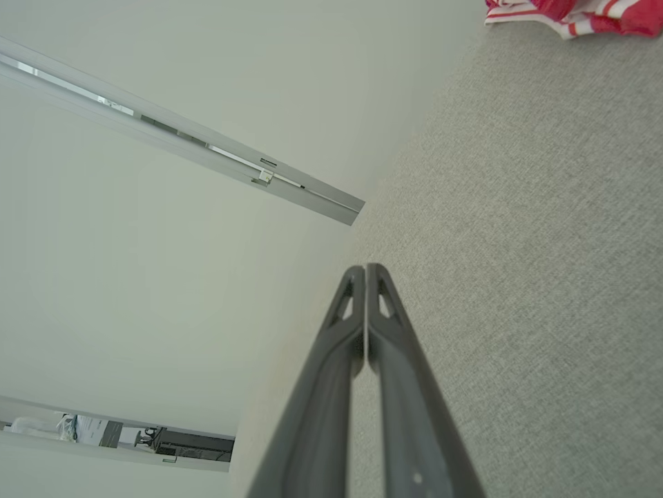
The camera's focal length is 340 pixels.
Measured from the camera, the spot at pixel (438, 326) is 22 cm away.
The distance separating the spot at pixel (224, 254) and the spot at pixel (35, 267) is roughly 46 cm.
Measured from the camera, the closer of the spot at pixel (127, 159) and the spot at pixel (224, 254) is the spot at pixel (127, 159).
